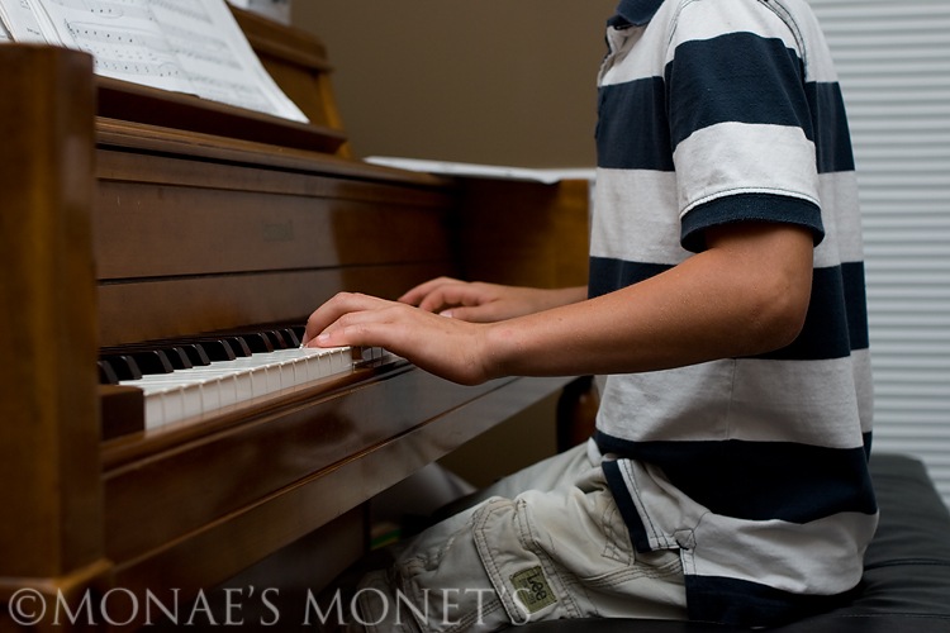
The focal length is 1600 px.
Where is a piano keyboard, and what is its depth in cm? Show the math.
Location: (224, 375)
Edges: (115, 382), (389, 355)
Size in pixels = sqrt((389 - 115)**2 + (382 - 355)**2) = 275 px
True size ~ 20.0 cm
Distance from the camera = focal length * true size / size in pixels = 1600 * 20.0 / 275 = 116.4 cm
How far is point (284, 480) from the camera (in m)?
1.170
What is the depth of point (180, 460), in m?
1.048
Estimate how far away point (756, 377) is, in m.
1.398
